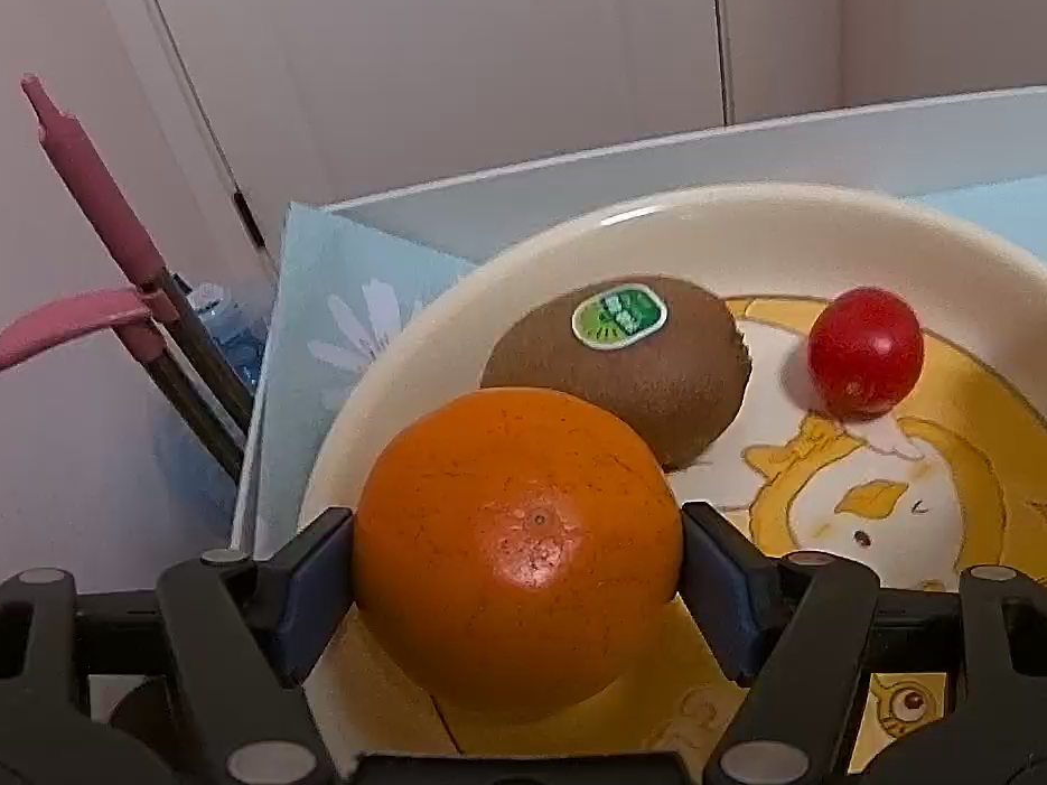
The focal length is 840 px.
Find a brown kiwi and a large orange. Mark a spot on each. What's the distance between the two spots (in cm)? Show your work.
Brown kiwi: pixel (675, 384), depth ≈ 18.1 cm
Large orange: pixel (514, 525), depth ≈ 12.3 cm
Gap across the image ≈ 3.9 cm
Depth gap = 18.1 - 12.3 = 5.8 cm
Distance = sqrt(gap across the image^2 + depth gap^2) = sqrt(3.9^2 + 5.8^2) = 7.0 cm
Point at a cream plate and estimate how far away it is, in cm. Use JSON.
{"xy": [1036, 449], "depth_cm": 17.7}
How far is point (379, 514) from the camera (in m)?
0.132
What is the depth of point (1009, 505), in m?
0.171
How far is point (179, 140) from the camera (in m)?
1.152
